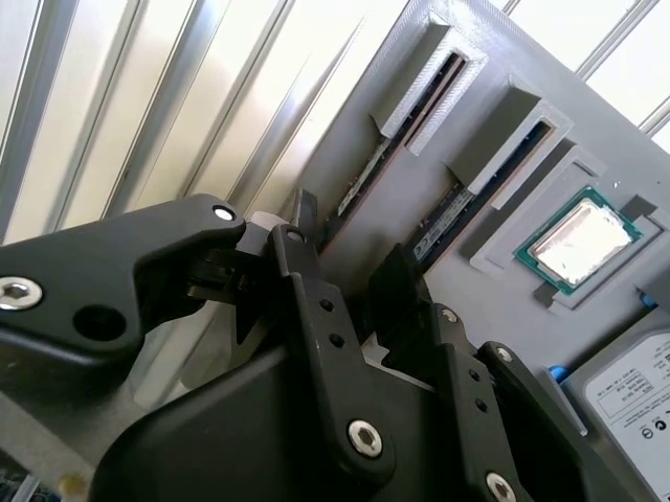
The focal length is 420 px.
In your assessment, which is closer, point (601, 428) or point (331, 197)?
point (331, 197)

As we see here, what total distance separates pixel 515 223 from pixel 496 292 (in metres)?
0.041

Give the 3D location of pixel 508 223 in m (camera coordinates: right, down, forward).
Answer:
(0.067, -0.010, 0.159)

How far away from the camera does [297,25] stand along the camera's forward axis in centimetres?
13.6

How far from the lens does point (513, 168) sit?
0.437 feet

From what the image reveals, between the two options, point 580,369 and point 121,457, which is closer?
point 121,457

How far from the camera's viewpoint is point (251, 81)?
5.70 inches

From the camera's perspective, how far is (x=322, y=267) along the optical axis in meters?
0.171

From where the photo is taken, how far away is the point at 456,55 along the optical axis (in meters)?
0.119

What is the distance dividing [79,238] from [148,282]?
16 mm

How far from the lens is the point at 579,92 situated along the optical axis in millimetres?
146

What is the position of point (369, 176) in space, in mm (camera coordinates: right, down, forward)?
(12, -25, 138)

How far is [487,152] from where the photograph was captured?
0.138 metres

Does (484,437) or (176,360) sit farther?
(176,360)

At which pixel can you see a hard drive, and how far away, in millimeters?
(628,402), 182 millimeters

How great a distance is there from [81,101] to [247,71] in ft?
0.203

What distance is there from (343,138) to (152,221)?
0.084 meters

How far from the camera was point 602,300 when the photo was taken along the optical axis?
0.636 ft
